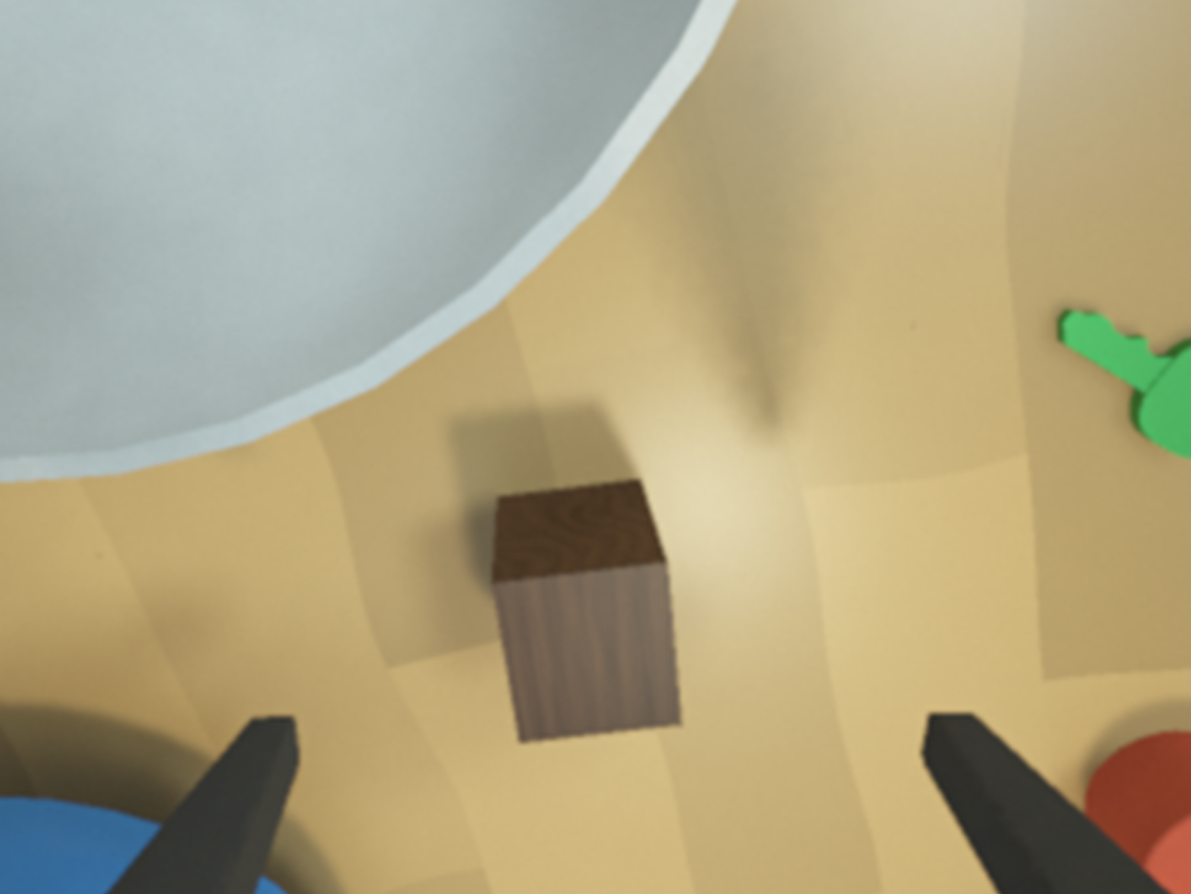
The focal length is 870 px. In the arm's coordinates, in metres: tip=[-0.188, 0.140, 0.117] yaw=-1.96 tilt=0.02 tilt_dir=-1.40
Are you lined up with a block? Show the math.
Block: at (585, 611)
Spot straight below the gripper: (597, 645)
Gap right in the picture ≈ -0.002 m
Gap up in the picture ≈ 0.007 m
Picture right, in the arm's axes = (cos(yaw), sin(yaw)) = (cos(-1.96), sin(-1.96)) = (-0.379, -0.925)
Picture up, in the arm's axes = (-sin(yaw), cos(yaw)) = (0.925, -0.379)
Move = gap right · picture right + gap up · picture up = -0.002 · (-0.379, -0.925) + 0.007 · (0.925, -0.379) = (0.007, -0.001) m
Target = tip + move = (-0.188, 0.140) + (0.007, -0.001) = (-0.181, 0.139) m
Distance to move = √(0.007² + (-0.001)²) = 0.007 m
Lined up (within 0.02 m)? 0.007 < 0.02, so yes
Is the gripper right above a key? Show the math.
Key: at (1176, 384)
Spot straight below the gripper: (597, 645)
Gap right in the picture ≈ 0.113 m
Gap up in the picture ≈ 0.036 m
Picture right, in the arm's axes = (cos(yaw), sin(yaw)) = (cos(-1.96), sin(-1.96)) = (-0.379, -0.925)
Picture up, in the arm's axes = (-sin(yaw), cos(yaw)) = (0.925, -0.379)
Move = gap right · picture right + gap up · picture up = 0.113 · (-0.379, -0.925) + 0.036 · (0.925, -0.379) = (-0.010, -0.118) m
Target = tip + move = (-0.188, 0.140) + (-0.010, -0.118) = (-0.198, 0.022) m
Distance to move = √((-0.010)² + (-0.118)²) = 0.118 m
Lined up (within 0.02 m)? 0.118 ≥ 0.02, so no
